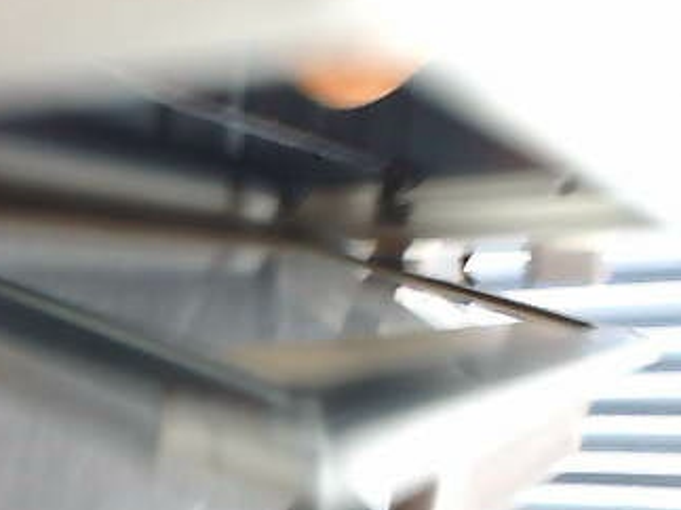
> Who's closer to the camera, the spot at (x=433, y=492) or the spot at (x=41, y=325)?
The spot at (x=41, y=325)
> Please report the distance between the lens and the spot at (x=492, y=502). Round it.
25 cm
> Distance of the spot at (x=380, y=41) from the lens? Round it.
9 cm
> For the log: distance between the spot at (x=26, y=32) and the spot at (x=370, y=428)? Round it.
6 cm
